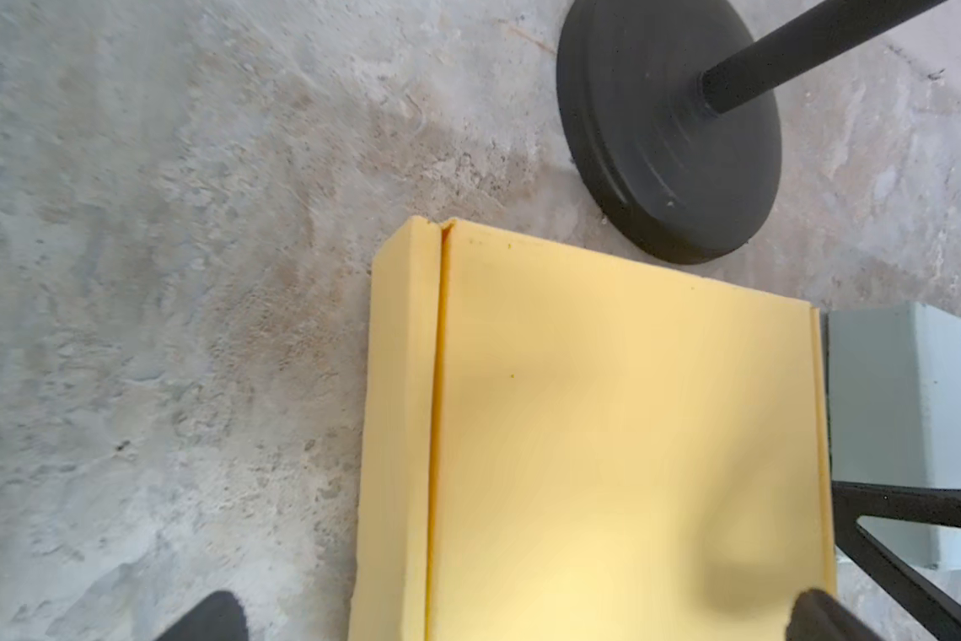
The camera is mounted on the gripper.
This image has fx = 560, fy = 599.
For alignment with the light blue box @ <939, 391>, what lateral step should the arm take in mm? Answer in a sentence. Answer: I'd say 188 millimetres to the right.
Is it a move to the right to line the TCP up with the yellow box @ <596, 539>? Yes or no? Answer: Yes.
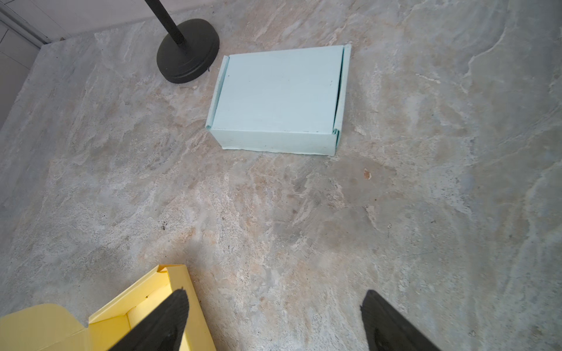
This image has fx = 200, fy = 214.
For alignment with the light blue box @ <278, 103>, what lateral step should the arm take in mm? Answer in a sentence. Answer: I'd say 11 millimetres to the right.
